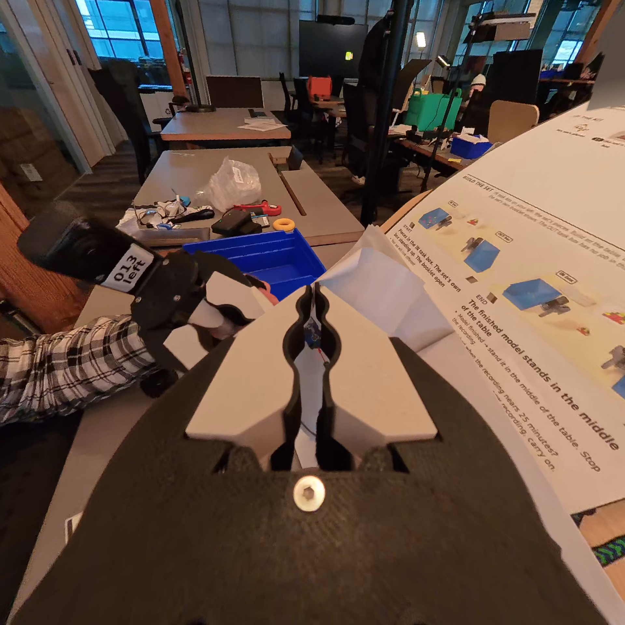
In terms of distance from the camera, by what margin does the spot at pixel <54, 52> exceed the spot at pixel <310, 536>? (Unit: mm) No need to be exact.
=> 3166 mm.
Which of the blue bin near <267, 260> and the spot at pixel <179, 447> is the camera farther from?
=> The blue bin near <267, 260>.
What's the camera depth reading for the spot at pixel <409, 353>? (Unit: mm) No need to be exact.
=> 88 mm.
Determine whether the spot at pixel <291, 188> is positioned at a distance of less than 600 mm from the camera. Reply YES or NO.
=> NO.
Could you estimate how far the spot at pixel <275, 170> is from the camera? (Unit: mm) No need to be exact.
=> 1324 mm.
